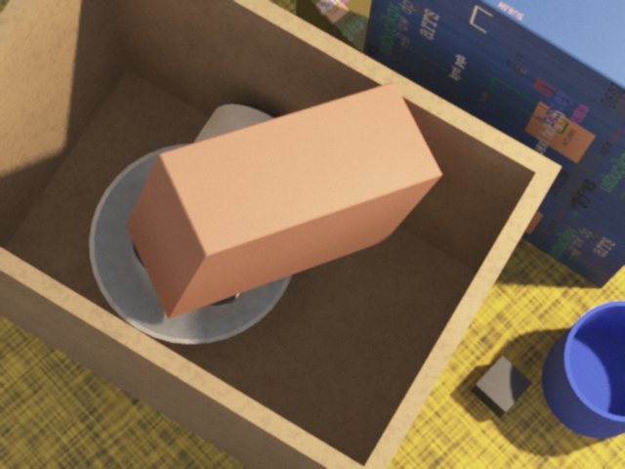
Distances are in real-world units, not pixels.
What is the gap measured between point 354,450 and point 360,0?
295 millimetres

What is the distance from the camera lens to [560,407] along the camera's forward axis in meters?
0.92

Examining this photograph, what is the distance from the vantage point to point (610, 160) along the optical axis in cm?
78.1

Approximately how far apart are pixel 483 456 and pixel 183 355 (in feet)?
0.68

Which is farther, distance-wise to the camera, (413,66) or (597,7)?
(413,66)

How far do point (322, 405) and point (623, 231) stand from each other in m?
0.23

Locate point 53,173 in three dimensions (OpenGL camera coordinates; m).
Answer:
(-0.176, 0.041, -0.965)

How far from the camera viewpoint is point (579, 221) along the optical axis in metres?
0.88

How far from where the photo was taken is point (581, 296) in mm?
962

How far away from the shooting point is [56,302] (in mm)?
725

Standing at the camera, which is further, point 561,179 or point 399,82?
point 561,179

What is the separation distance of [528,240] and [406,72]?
182 millimetres

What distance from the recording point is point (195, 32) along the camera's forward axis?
851 mm

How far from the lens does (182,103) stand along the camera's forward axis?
987mm

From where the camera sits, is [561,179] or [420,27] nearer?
[420,27]

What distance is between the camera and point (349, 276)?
958mm

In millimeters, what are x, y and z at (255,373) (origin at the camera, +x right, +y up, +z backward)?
(-38, -92, -938)
